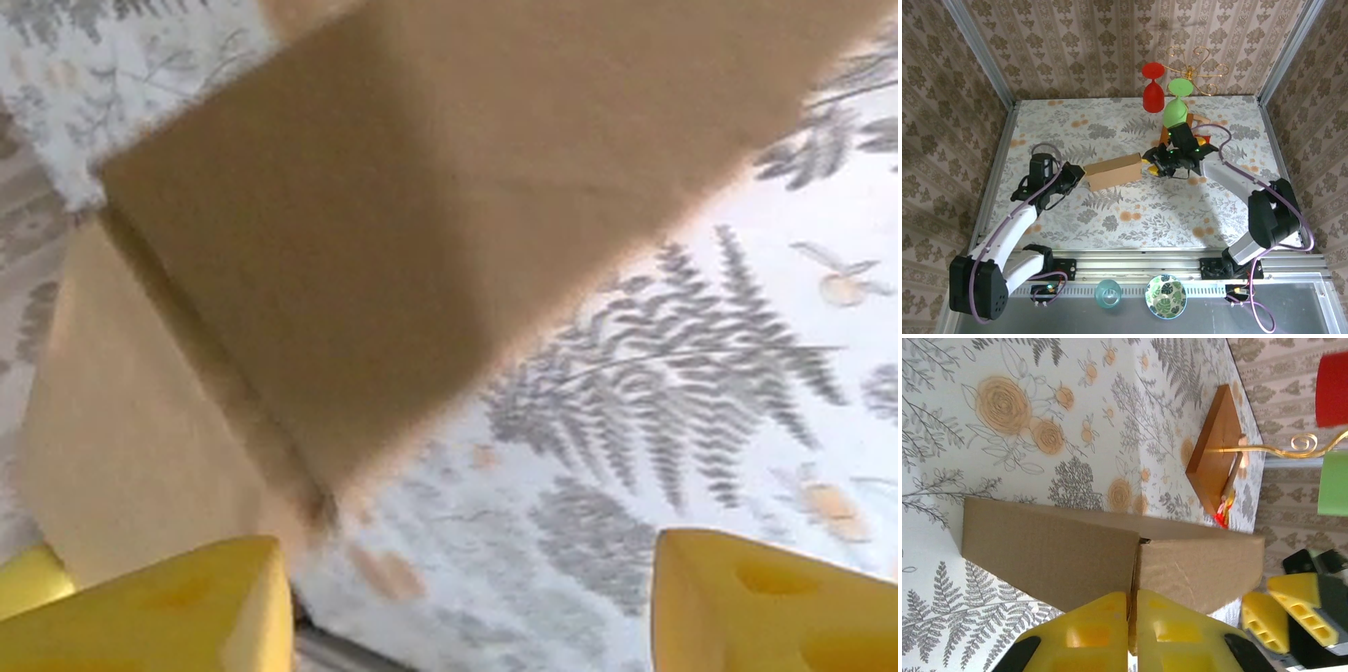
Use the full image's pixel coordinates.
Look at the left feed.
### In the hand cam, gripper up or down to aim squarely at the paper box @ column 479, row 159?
up

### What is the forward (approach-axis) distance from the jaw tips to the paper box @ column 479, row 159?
4.3 cm

